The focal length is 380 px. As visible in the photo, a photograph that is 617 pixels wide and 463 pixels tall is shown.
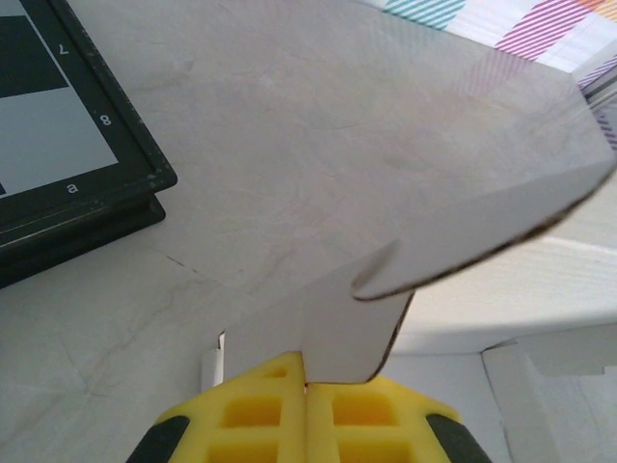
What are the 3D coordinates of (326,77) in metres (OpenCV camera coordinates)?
(0.019, -0.125, 0.306)

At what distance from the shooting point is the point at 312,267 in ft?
0.76

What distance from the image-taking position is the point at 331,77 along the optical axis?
0.31 m

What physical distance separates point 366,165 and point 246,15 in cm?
14.9

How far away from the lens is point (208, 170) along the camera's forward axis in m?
0.23

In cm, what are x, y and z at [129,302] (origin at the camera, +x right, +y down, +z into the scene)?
(-8.2, 3.3, 17.8)

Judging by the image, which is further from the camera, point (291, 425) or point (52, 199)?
point (52, 199)

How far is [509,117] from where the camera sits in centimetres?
41.9

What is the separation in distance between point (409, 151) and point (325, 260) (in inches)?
5.43

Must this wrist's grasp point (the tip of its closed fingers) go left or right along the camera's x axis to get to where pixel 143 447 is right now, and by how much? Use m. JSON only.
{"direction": "left", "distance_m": 0.024}

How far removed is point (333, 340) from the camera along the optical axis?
2.97 inches

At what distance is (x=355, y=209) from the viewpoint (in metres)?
0.26

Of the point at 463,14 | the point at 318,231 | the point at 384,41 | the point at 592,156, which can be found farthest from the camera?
the point at 592,156

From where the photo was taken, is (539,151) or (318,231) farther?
(539,151)

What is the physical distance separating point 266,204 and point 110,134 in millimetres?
97

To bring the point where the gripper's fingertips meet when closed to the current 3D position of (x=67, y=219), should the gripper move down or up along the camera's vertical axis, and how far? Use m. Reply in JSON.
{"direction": "up", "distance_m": 0.040}

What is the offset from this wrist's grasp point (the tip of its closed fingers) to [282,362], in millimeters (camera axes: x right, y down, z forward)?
(-5, -6, -9)

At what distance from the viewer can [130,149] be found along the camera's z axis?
0.16 metres

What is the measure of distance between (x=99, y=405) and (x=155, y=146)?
113 mm

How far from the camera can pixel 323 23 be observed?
333 mm

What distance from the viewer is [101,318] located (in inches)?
6.70

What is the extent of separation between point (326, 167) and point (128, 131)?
0.451 feet

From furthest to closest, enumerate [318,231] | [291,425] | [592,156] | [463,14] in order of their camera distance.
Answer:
[592,156], [463,14], [318,231], [291,425]

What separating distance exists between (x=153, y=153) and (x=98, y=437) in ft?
0.40

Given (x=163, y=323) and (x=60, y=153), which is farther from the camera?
(x=163, y=323)

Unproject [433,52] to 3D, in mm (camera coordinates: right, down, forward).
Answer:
(139, -191, 399)

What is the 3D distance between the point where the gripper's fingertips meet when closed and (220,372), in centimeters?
10.2
